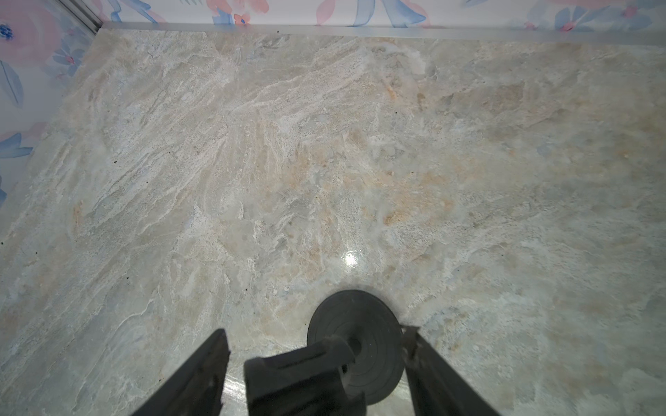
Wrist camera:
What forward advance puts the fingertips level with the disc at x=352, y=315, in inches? Around 5.4 inches to go.
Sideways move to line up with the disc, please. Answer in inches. Roughly 1.6 inches to the right for the disc.
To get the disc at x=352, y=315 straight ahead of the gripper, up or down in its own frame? It's down.
